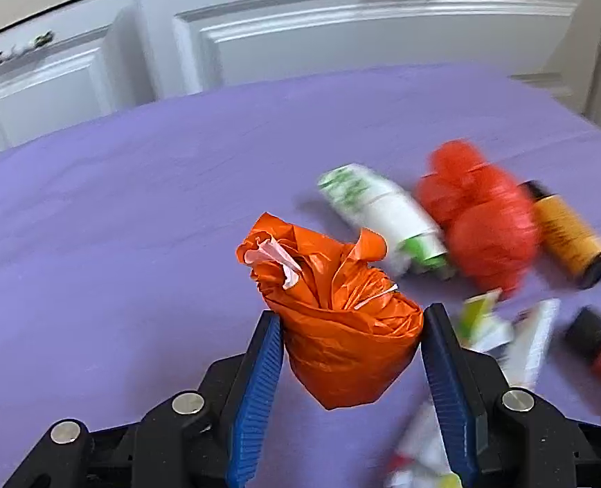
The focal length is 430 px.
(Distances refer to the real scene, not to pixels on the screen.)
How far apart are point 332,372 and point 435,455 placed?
0.163 ft

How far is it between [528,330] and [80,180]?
1.033 ft

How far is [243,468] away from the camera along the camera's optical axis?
7.4 centimetres

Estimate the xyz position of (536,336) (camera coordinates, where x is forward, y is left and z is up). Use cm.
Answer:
(15.2, -9.5, -3.9)

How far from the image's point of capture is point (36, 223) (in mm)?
268

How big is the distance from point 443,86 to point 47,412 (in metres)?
0.379

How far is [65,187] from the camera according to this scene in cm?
29.5

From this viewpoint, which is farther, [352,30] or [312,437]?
[352,30]

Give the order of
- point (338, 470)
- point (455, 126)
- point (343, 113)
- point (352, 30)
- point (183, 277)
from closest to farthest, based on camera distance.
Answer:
point (338, 470)
point (183, 277)
point (455, 126)
point (343, 113)
point (352, 30)

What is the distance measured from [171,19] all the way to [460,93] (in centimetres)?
36.8

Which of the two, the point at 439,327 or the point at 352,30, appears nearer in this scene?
the point at 439,327

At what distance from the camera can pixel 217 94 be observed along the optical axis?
366mm

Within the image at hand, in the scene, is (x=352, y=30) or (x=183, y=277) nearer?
(x=183, y=277)

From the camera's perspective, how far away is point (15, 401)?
0.552 feet

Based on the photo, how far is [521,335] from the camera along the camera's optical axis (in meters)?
0.158

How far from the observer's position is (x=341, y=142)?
0.962ft

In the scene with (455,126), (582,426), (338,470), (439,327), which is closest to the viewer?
(582,426)

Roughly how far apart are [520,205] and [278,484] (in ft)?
0.510

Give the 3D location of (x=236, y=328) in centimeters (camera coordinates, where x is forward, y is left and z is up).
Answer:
(19.2, 3.0, -3.9)

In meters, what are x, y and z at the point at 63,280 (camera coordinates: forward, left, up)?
(0.225, 0.142, -0.024)

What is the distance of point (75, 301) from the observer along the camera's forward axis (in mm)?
213

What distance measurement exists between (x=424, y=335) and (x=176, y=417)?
0.224 feet

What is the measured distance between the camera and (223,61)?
52.2cm
